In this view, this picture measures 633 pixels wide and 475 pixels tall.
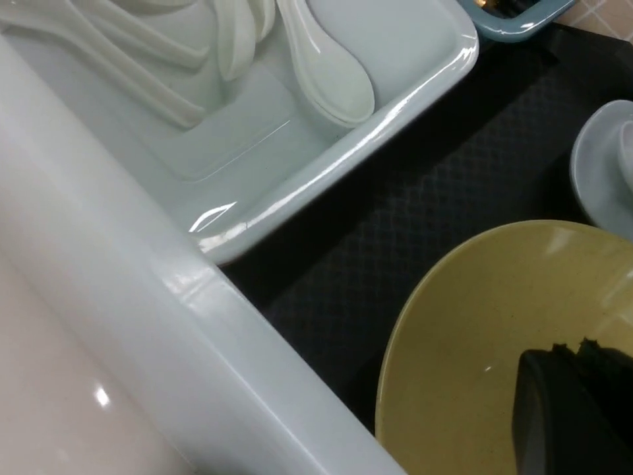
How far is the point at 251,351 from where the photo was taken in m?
0.192

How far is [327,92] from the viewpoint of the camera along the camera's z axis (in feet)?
1.288

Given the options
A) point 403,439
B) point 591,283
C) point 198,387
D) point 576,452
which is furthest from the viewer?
point 591,283

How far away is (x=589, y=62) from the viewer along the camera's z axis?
1.565 feet

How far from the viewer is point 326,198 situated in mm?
381

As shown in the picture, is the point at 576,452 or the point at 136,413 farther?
the point at 136,413

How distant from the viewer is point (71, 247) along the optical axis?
0.223m

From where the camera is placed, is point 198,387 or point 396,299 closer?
point 198,387

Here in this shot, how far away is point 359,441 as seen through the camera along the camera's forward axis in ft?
0.623

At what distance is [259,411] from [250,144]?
0.226m

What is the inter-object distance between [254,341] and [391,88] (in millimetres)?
241

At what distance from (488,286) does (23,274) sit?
0.246m

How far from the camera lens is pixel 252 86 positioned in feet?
1.306

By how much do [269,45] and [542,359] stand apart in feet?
1.125

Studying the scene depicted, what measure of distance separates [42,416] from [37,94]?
0.165 m

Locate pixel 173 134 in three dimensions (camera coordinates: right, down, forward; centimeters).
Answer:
(-8.7, -6.3, 37.0)

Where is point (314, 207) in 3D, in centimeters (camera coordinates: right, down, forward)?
(-0.1, -1.9, 37.6)

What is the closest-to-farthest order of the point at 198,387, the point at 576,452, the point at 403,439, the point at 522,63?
the point at 576,452, the point at 198,387, the point at 403,439, the point at 522,63

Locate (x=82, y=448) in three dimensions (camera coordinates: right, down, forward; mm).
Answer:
(-113, 102, 295)

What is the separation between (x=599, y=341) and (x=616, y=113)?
186mm

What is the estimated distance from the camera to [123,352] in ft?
0.877

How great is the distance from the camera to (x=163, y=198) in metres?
0.354
